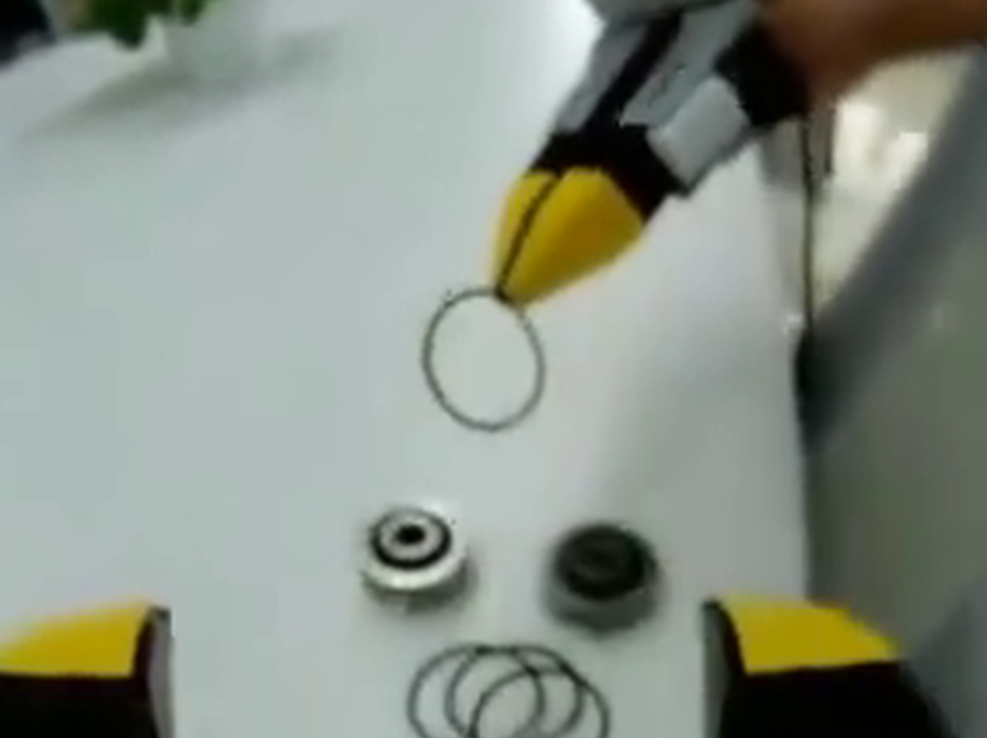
Operator: width of the small metal wheel located at [414, 550], in cm?
Robot: 3.6 cm
